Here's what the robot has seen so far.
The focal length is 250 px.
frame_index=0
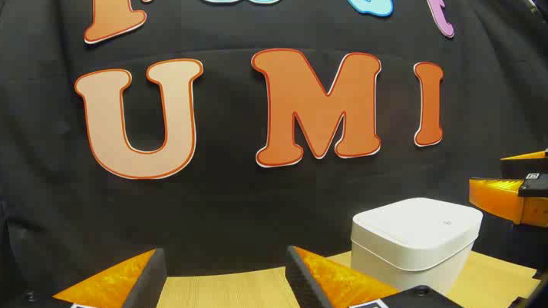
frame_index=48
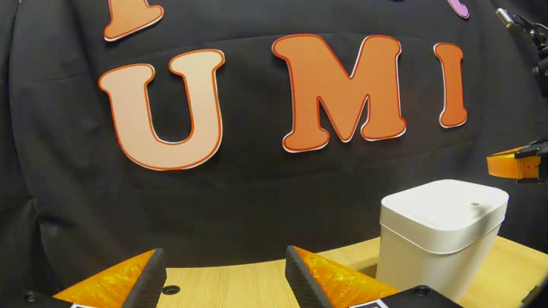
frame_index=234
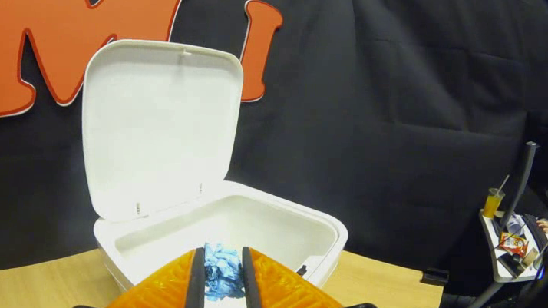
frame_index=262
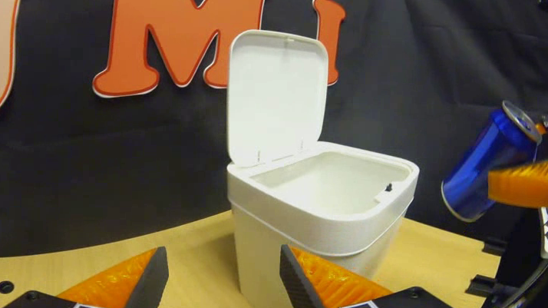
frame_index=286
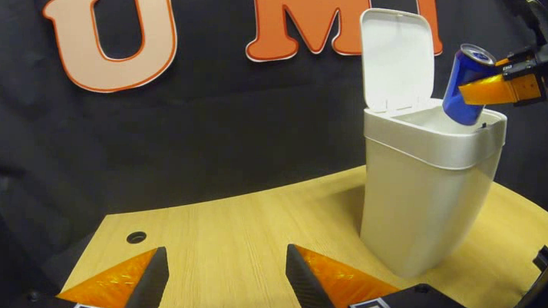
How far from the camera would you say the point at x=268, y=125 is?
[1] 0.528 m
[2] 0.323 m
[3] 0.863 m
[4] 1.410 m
[1] 0.528 m
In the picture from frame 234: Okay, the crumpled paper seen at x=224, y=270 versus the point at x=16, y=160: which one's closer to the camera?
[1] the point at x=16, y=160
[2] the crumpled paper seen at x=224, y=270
[2] the crumpled paper seen at x=224, y=270
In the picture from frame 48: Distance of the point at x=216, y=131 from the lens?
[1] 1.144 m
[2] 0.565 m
[2] 0.565 m
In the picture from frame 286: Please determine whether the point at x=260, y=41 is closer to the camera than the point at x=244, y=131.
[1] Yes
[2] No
[1] Yes
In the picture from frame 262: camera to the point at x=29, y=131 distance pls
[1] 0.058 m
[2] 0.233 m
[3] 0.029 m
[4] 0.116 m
[2] 0.233 m
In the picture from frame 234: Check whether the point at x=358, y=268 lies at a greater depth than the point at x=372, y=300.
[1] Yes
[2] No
[1] Yes
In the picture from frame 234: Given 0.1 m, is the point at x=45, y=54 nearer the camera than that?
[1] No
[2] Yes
[1] No
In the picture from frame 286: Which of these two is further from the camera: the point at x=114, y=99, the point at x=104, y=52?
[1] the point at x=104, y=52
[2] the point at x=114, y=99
[2] the point at x=114, y=99
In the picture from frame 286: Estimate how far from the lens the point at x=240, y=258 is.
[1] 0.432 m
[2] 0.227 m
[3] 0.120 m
[1] 0.432 m
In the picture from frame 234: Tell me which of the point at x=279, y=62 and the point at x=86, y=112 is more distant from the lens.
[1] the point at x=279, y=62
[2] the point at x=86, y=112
[1] the point at x=279, y=62
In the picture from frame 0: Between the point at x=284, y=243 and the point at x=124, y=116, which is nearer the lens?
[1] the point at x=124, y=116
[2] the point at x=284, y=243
[1] the point at x=124, y=116
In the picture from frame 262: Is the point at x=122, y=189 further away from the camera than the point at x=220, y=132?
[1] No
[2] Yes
[1] No
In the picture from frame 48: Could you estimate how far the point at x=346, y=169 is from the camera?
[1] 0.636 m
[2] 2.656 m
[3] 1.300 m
[1] 0.636 m
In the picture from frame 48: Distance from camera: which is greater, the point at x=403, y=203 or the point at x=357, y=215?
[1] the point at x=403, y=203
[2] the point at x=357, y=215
[2] the point at x=357, y=215
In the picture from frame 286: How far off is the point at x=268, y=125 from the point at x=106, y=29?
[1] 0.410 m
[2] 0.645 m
[1] 0.410 m
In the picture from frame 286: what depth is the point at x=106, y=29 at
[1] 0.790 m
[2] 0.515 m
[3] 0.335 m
[3] 0.335 m
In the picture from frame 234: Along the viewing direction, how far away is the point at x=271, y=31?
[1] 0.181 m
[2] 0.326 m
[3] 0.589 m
[3] 0.589 m
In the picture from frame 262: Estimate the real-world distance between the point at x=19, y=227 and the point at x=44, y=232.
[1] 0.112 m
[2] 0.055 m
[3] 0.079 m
[2] 0.055 m
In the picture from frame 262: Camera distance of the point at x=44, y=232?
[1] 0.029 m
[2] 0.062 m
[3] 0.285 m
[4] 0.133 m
[3] 0.285 m
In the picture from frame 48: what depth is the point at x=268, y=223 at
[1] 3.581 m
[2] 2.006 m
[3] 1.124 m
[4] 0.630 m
[4] 0.630 m
